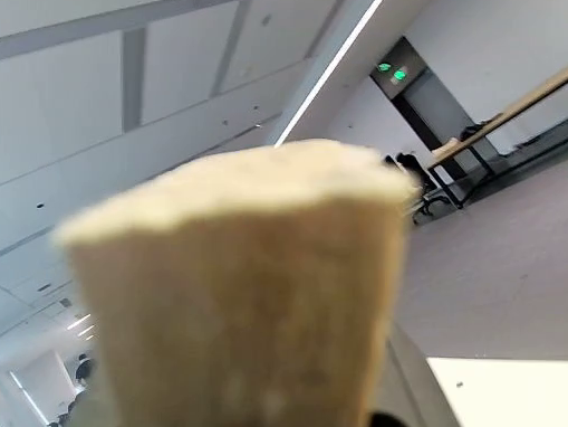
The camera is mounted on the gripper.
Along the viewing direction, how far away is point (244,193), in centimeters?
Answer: 5.5cm or so.
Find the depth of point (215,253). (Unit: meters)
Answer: Point (215,253) sits about 0.051m away.
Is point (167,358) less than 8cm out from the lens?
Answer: Yes
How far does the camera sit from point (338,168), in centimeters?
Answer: The camera is 6.0cm from point (338,168).
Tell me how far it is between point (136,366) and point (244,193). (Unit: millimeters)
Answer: About 32mm, straight-line.
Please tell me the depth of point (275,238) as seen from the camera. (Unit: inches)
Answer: About 2.0in.
